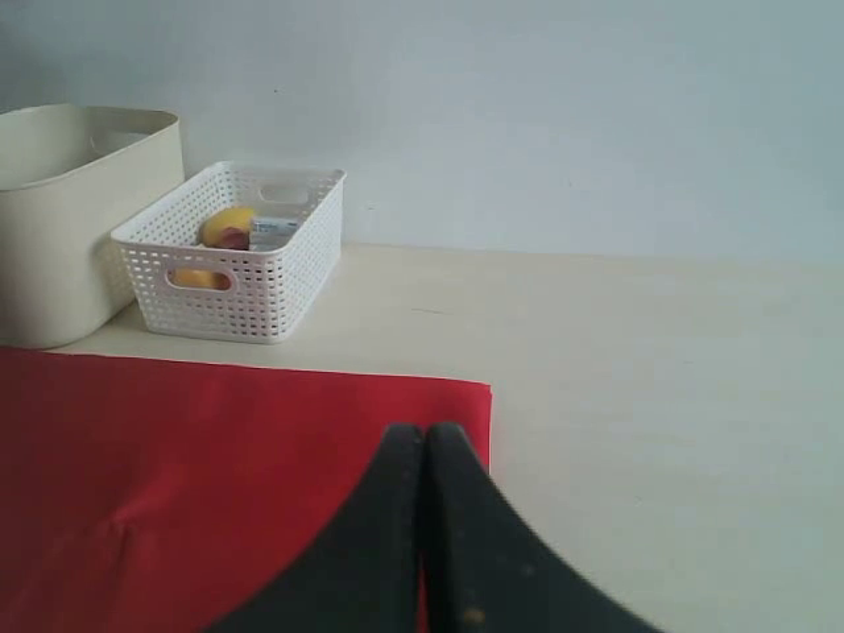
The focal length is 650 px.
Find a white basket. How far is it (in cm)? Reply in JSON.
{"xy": [277, 284], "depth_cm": 51.8}
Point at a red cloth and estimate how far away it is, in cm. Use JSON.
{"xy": [165, 484], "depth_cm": 39.8}
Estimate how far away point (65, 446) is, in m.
0.427
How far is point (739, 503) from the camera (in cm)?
40.2
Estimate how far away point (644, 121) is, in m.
0.621
